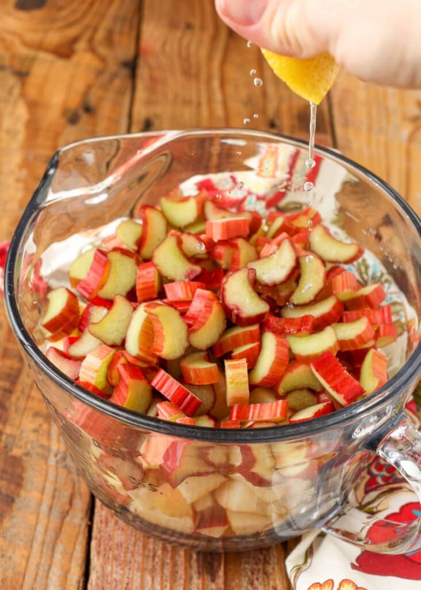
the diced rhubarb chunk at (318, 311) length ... 2.8 cm
